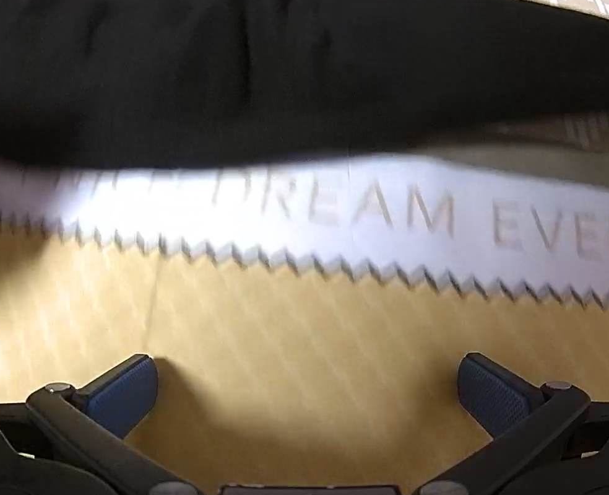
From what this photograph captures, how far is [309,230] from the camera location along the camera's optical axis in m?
0.17

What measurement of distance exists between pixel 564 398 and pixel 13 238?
0.671 feet

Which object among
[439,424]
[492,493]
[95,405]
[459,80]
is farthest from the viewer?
[459,80]

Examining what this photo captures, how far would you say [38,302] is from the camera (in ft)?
0.53

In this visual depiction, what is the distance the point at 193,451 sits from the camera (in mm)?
139

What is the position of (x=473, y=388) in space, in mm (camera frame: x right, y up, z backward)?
(46, -38, -115)

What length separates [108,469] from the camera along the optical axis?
6.1cm

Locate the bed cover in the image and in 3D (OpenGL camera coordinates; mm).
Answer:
[298, 316], at (-2, -23, -155)

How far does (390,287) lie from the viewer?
0.16 meters

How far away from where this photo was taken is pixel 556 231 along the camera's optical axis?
157 millimetres

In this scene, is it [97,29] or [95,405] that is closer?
[95,405]

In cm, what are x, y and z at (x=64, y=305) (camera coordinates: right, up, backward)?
(-9.3, -2.2, -16.1)

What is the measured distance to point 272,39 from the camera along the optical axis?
0.574ft

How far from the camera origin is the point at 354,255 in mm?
162

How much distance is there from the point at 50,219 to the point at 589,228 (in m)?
0.22

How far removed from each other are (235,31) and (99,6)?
0.09 meters

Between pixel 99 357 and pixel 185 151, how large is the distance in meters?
0.09

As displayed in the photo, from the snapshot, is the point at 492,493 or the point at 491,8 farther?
the point at 491,8
